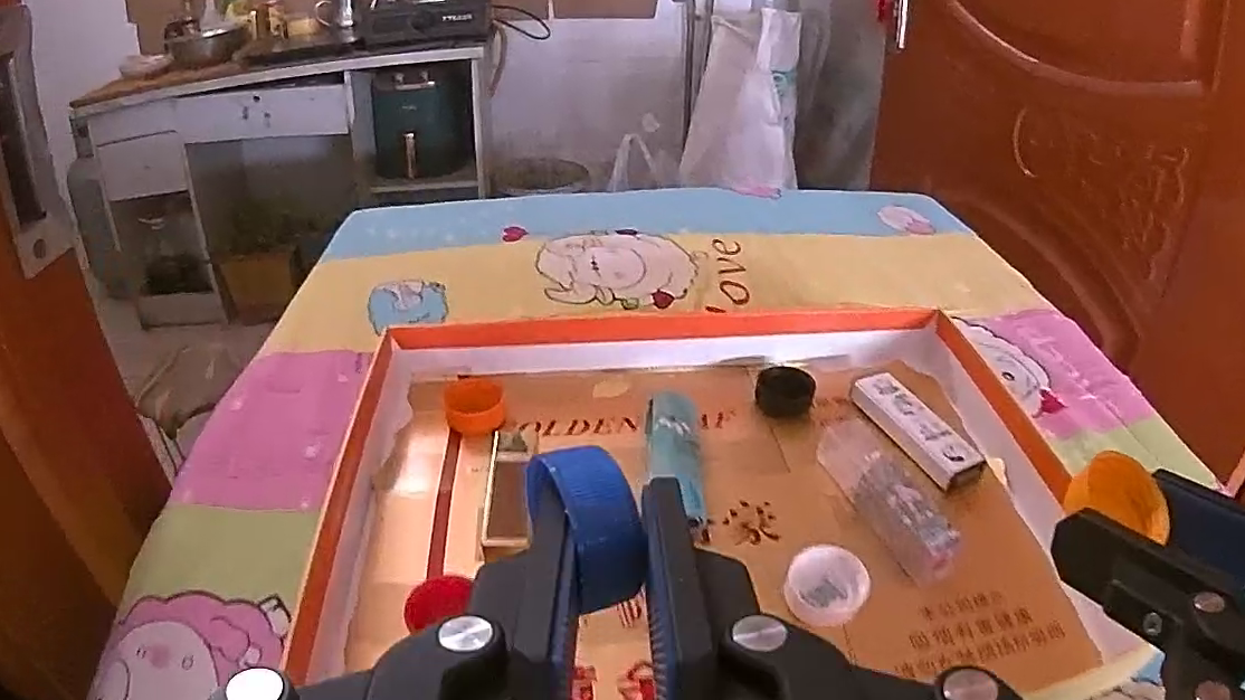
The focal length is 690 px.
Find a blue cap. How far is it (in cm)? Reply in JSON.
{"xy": [583, 516], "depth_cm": 10.5}
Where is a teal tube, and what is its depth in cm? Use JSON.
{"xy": [673, 454], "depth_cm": 28.3}
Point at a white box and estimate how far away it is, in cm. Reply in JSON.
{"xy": [913, 432], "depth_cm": 29.4}
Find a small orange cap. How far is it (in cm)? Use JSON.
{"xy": [474, 406], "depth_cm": 32.7}
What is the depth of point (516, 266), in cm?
46.7
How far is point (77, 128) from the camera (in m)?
1.620
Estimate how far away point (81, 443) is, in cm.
21.5
